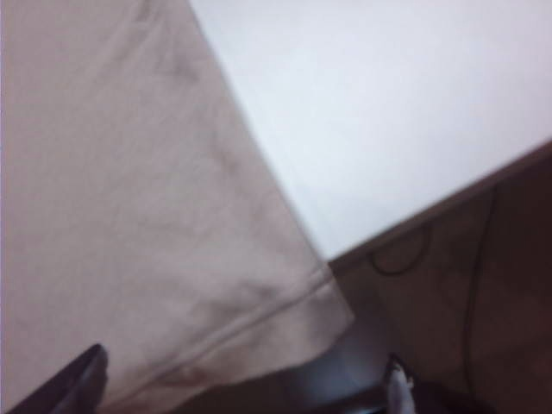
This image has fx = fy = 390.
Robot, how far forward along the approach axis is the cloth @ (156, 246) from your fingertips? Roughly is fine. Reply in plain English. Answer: Roughly 8 cm ahead of the tips.
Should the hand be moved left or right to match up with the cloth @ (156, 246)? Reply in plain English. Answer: From what I can see, left.
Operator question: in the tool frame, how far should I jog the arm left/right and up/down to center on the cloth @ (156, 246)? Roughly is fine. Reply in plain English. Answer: Shift 5 cm to the left and 3 cm down.
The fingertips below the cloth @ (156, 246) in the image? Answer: Yes.
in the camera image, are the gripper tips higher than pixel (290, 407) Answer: Yes.
